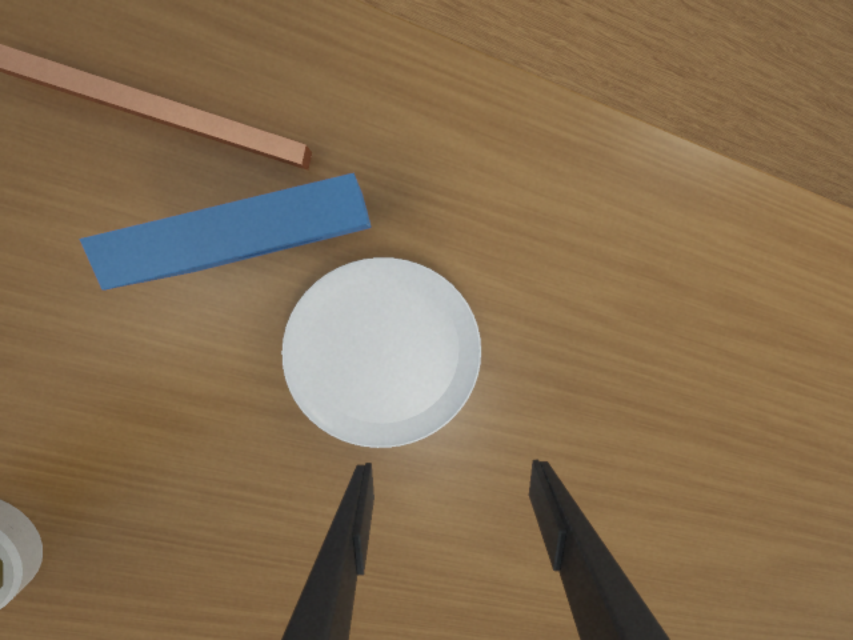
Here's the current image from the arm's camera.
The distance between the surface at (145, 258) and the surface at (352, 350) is 0.138 metres.
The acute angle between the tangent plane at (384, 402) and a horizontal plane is 0 degrees.
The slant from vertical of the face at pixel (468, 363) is 52 degrees.
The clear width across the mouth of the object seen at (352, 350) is 0.135 metres.
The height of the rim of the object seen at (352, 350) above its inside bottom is 0.011 metres.
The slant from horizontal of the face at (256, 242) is 0 degrees.
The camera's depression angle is 76 degrees.
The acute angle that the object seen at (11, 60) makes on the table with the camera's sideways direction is 17 degrees.
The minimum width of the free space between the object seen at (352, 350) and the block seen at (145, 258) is 0.019 metres.
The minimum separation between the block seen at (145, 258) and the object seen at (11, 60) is 0.022 metres.
